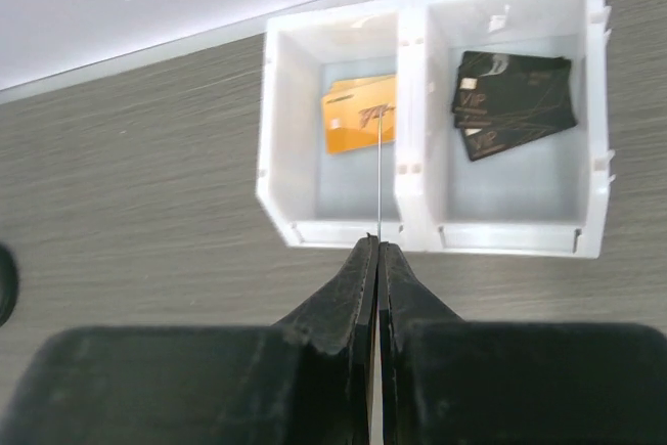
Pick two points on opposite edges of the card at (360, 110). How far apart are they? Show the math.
Actual size ≈ 5.4 cm
Opposite edges: (355, 85), (367, 146)
Size in the image = sqrt((367 - 355)^2 + (146 - 85)^2) = 62 px
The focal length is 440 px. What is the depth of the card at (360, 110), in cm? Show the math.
Depth = focal length * actual size / size in the image = 440 * 5.4 / 62 = 38.3 cm
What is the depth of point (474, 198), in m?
0.35
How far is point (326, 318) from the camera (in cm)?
8.3
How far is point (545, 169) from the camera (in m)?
0.34
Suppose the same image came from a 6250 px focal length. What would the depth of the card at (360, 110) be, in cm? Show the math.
Depth = focal length * actual size / size in the image = 6250 * 5.4 / 62 = 544.4 cm
